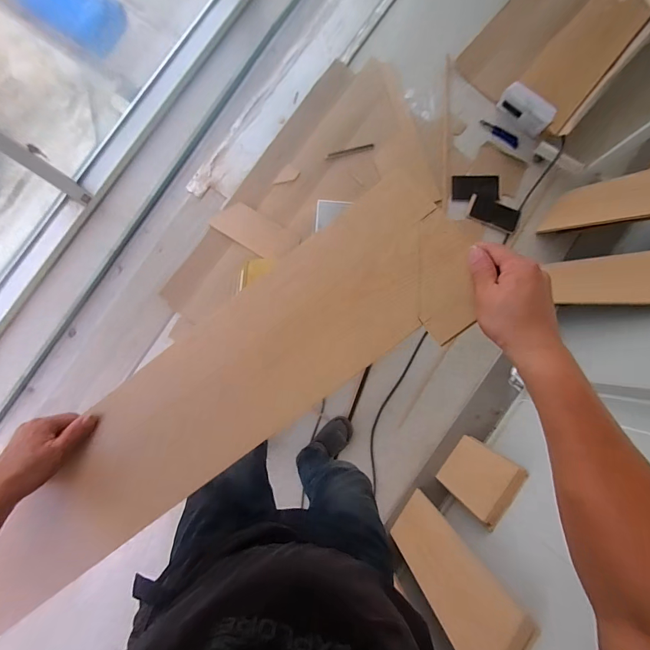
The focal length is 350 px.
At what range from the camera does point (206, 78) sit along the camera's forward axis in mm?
1522

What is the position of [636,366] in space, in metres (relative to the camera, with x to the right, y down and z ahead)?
(0.974, 0.132, 1.089)

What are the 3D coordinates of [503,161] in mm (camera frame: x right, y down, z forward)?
(741, -673, 1478)

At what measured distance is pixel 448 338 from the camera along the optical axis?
0.392 meters

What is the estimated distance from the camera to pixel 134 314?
1.372 metres

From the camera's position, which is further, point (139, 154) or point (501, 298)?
point (139, 154)

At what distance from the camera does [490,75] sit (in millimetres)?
1525

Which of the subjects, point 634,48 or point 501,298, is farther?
point 634,48

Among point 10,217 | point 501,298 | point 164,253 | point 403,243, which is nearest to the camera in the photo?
point 501,298

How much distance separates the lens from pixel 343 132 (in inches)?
57.36

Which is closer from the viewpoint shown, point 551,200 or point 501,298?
point 501,298

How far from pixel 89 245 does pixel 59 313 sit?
12.62 inches

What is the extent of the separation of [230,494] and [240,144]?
1358 millimetres

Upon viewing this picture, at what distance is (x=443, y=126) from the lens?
4.796 feet

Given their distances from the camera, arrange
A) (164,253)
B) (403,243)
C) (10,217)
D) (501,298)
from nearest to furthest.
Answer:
(501,298), (403,243), (164,253), (10,217)

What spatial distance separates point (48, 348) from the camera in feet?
4.458

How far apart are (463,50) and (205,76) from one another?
43.26 inches

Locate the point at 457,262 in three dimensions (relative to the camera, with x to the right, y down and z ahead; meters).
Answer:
(0.149, -0.069, 0.393)

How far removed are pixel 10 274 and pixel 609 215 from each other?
2.305 metres

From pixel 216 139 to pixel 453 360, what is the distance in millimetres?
1325

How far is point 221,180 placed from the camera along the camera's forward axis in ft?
4.702

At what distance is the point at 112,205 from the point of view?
142.9cm

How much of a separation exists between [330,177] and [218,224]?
1.643ft
